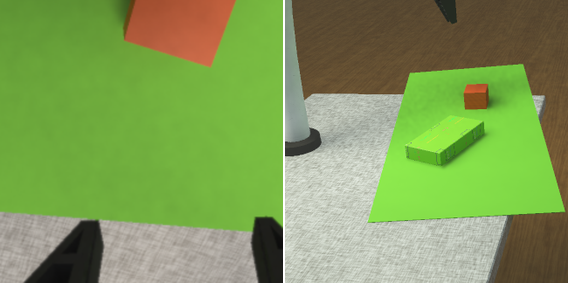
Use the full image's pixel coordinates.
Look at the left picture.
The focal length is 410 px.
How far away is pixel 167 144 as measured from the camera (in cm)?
30.0

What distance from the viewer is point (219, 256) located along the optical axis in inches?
13.89

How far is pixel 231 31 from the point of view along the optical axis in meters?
0.267

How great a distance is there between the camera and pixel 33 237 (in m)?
0.331

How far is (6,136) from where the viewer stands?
29.1cm

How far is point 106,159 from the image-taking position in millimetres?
303

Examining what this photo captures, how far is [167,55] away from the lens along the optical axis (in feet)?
0.891

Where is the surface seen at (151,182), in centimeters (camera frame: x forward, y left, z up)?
(31.4, -0.8, -3.1)

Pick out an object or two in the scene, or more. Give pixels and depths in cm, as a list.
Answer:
- block (178, 11): 22.3 cm

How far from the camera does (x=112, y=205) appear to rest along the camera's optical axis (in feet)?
1.052

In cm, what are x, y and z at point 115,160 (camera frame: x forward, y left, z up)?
(30.4, 1.9, -1.4)
